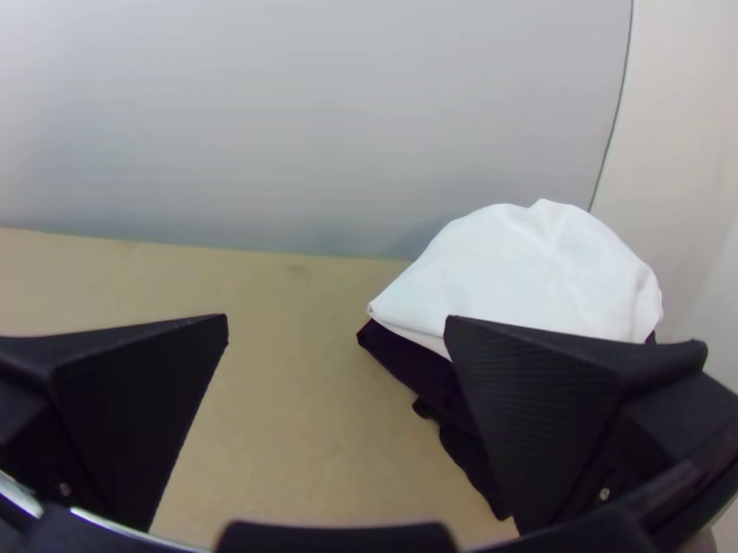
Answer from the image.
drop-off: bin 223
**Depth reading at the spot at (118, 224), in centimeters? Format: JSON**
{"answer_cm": 53.2}

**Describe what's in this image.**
Two black gripper fingers reach over a tan surface toward a small pile of white and dark fabric by a pale wall.

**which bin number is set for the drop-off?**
223

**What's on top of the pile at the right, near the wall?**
A white cloth.

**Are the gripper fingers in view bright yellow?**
No, they're black.

